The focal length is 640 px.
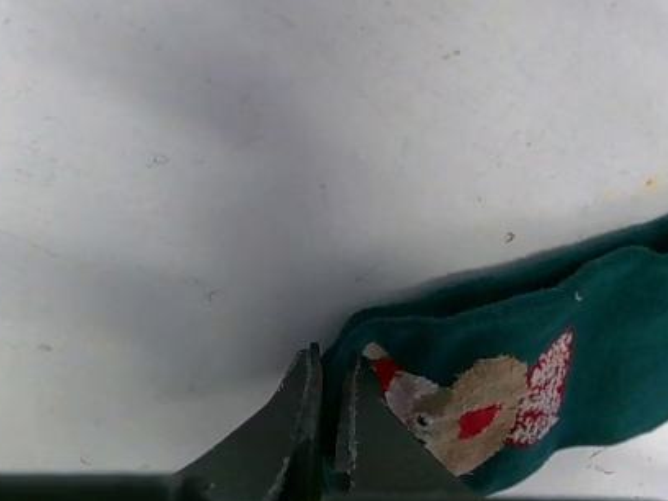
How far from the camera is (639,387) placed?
0.639 ft

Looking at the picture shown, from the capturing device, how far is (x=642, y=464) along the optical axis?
0.25m

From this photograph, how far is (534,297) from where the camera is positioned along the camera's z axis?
16.4 cm

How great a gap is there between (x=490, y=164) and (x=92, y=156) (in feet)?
0.28

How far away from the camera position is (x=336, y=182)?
138 mm

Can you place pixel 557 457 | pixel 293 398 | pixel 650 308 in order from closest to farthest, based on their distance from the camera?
pixel 293 398 → pixel 650 308 → pixel 557 457

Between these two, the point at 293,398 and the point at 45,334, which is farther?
the point at 45,334

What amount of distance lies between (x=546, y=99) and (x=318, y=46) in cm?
5.5

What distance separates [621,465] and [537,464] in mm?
80

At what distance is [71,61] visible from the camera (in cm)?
11.0

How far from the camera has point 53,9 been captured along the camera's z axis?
10.5 cm

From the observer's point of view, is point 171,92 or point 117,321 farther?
point 117,321

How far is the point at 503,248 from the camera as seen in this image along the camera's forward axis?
0.536ft

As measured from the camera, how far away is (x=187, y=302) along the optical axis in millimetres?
142

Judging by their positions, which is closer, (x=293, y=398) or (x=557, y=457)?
(x=293, y=398)

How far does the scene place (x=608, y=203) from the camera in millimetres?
168

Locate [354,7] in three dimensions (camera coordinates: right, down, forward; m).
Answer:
(0.004, -0.044, 0.120)

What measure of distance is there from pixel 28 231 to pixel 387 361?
3.30 inches

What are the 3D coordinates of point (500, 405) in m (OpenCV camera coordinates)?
(0.046, 0.042, 0.172)

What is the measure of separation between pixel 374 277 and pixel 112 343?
0.06m

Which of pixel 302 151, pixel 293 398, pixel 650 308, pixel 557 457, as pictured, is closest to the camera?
pixel 293 398

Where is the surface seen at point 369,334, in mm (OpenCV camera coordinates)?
(9, 20, 154)
